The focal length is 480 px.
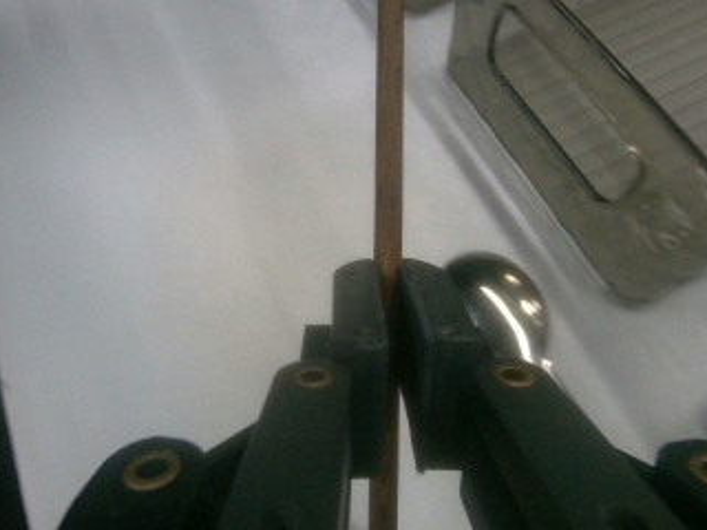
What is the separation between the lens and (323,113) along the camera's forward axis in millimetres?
238

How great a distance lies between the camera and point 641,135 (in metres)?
0.146

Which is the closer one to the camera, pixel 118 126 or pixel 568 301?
pixel 568 301

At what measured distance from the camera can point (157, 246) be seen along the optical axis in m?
0.212

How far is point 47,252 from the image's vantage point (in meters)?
0.213

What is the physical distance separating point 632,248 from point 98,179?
0.758 ft

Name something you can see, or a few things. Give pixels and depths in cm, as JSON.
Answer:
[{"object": "thin brown chopstick", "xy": [387, 133], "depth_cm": 8.9}, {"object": "steel spoon", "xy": [493, 292], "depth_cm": 19.8}]

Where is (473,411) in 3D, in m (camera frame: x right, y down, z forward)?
(0.017, 0.021, 0.068)

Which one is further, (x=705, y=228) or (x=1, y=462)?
(x=1, y=462)

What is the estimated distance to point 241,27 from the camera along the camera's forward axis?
0.262 meters

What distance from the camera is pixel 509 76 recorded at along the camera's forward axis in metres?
0.240

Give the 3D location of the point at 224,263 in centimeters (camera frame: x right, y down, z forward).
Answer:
(-5.6, 0.0, 20.8)

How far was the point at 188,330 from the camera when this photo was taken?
197mm

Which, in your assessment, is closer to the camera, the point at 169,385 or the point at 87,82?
the point at 169,385

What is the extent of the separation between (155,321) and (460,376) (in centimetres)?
16.0

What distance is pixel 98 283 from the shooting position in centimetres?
20.6

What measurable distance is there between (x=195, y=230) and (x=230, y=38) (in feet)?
0.384

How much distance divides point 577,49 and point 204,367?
6.89 inches
